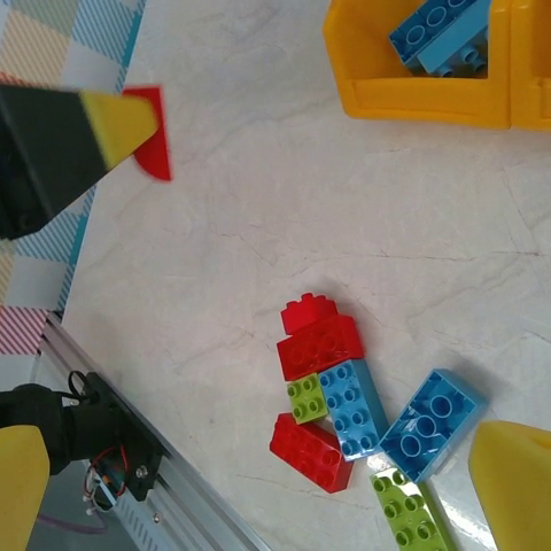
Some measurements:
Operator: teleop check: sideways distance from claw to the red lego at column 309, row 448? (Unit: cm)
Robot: 4.2 to the right
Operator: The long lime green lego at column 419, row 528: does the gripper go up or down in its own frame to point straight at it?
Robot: down
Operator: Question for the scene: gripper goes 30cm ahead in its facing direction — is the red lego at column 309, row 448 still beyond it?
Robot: no
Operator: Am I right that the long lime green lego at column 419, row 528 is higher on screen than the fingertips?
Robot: no
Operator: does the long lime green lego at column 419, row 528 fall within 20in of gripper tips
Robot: yes
